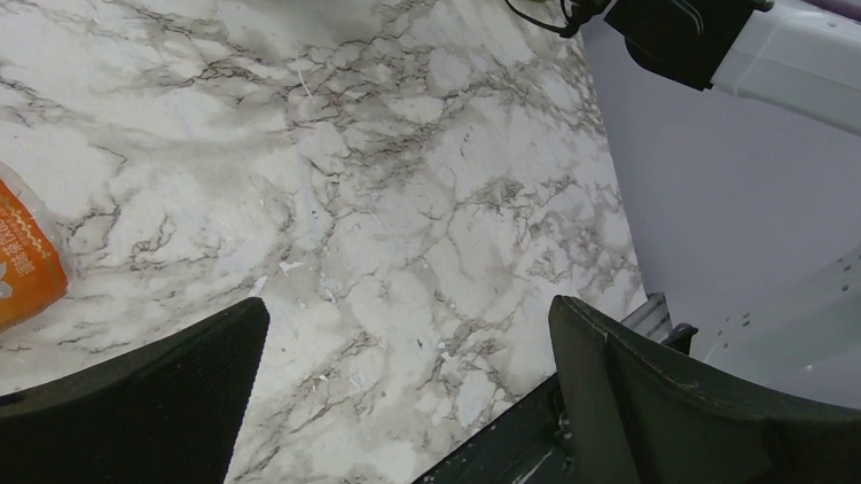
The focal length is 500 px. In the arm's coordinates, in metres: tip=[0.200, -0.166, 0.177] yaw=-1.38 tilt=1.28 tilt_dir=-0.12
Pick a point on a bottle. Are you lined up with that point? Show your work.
Bottle: at (6, 260)
Where the gripper would land if lowered vertically: (181, 339)
Offset right in the image ≈ -0.084 m
Offset up in the image ≈ 0.017 m
Image right, in the arm's axes = (cos(yaw), sin(yaw)) = (cos(-1.38), sin(-1.38)) = (0.190, -0.982)
Image up, in the arm's axes = (-sin(yaw), cos(yaw)) = (0.982, 0.190)
Move = offset right × image right + offset up × image up = -0.084 × (0.190, -0.982) + 0.017 × (0.982, 0.190) = (0.001, 0.086) m
New position = tip + move = (0.200, -0.166) + (0.001, 0.086) = (0.201, -0.080) m
Length of the move = √(0.001² + 0.086²) = 0.086 m
Lined up (within 0.02 m)? 0.086 ≥ 0.02, so no
